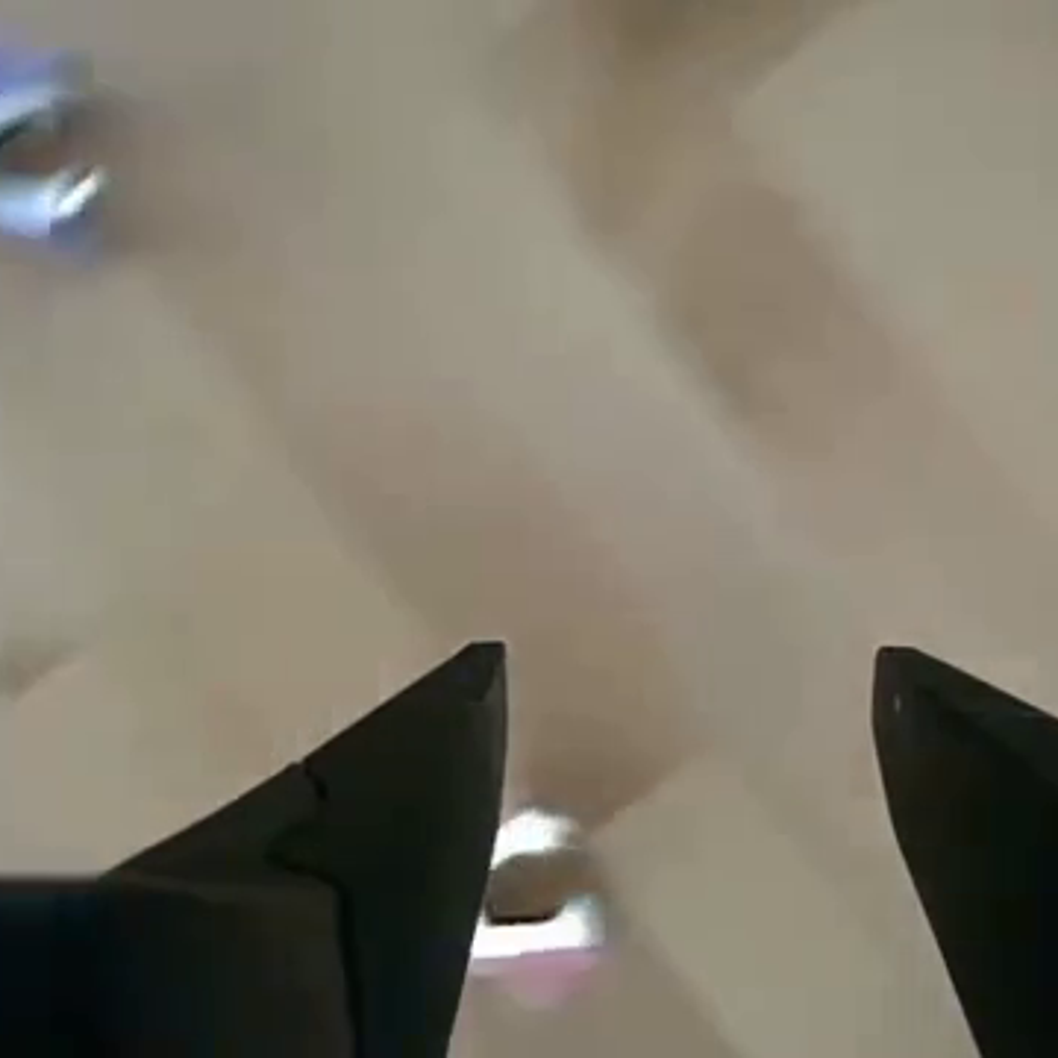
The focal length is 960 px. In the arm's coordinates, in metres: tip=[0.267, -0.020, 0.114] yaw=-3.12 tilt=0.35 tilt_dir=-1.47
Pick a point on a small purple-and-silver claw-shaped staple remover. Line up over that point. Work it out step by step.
Small purple-and-silver claw-shaped staple remover: at (22, 89)
Where the gripper would land: (668, 597)
Error right in the picture ≈ -0.149 m
Error up in the picture ≈ 0.116 m
Picture right, in the arm's axes = (cos(yaw), sin(yaw)) = (cos(-3.12), sin(-3.12)) = (-1.000, -0.022)
Picture up, in the arm's axes = (-sin(yaw), cos(yaw)) = (0.022, -1.000)
Move = error right · picture right + error up · picture up = -0.149 · (-1.000, -0.022) + 0.116 · (0.022, -1.000) = (0.152, -0.113) m
Goal = tip + move = (0.267, -0.020) + (0.152, -0.113) = (0.419, -0.133) m
Length of the move = √(0.152² + (-0.113)²) = 0.189 m
Lined up before moving (within 0.02 m)? 0.189 ≥ 0.02, so no
